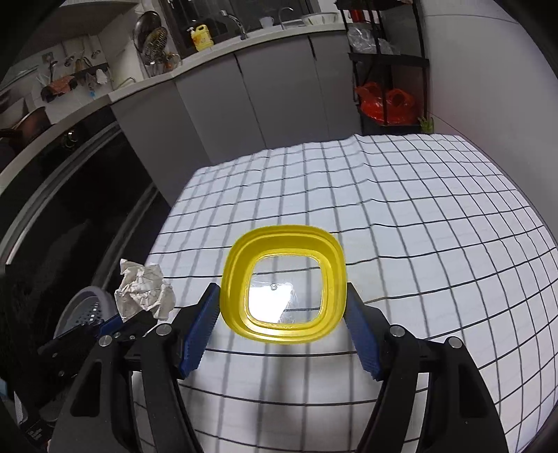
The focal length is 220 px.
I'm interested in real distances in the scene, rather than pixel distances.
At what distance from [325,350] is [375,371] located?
0.397ft

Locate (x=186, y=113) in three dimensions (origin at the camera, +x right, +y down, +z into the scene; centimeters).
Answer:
(-50.6, -66.9, 93.2)

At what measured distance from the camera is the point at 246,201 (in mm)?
349

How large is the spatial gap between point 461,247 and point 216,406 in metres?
0.318

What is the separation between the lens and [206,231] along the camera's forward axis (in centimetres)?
32.4

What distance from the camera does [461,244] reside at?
192 mm

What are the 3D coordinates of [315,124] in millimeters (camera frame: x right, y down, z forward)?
(181, -592, 1001)

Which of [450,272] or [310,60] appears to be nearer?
[450,272]

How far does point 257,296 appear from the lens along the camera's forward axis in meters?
0.226

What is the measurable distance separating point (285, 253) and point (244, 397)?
140 mm

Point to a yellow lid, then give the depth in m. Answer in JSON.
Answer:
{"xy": [284, 282], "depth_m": 0.230}

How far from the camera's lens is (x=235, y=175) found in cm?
41.7

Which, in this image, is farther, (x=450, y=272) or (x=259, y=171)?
(x=259, y=171)

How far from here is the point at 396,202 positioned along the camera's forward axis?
10.38 inches

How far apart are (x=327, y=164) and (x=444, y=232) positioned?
0.230m

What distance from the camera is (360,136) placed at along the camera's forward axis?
0.403 m

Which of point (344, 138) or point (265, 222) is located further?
point (344, 138)

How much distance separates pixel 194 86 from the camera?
0.836 m
